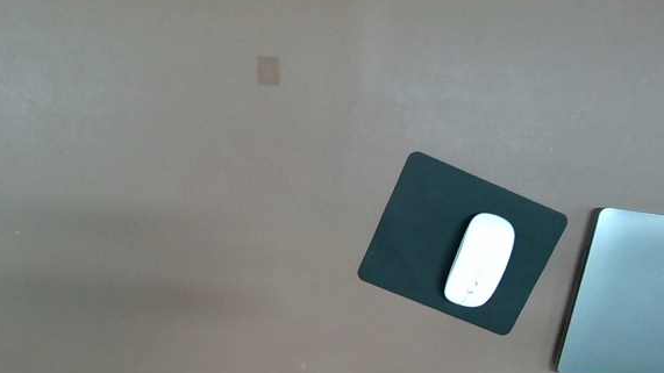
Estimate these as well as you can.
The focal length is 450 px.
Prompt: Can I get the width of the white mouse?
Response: 2.3in

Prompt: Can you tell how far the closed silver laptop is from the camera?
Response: 21.4in

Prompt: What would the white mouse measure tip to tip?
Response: 4.3in

